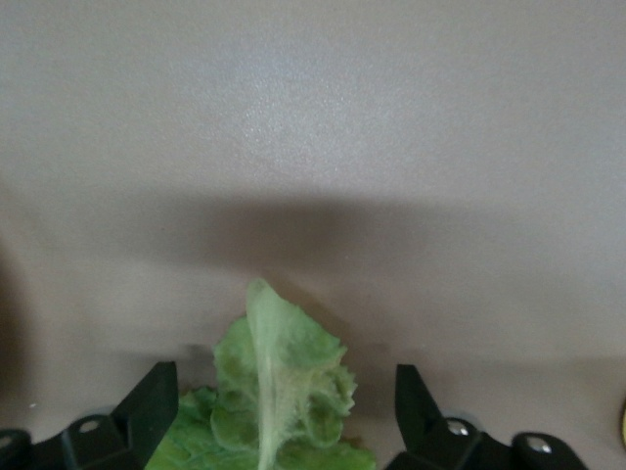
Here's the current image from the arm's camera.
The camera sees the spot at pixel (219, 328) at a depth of 16.9 centimetres.
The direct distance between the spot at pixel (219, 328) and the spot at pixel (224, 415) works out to 3.7 centimetres.
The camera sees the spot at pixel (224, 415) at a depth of 16.2 centimetres.
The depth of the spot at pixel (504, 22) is 14.9 centimetres.
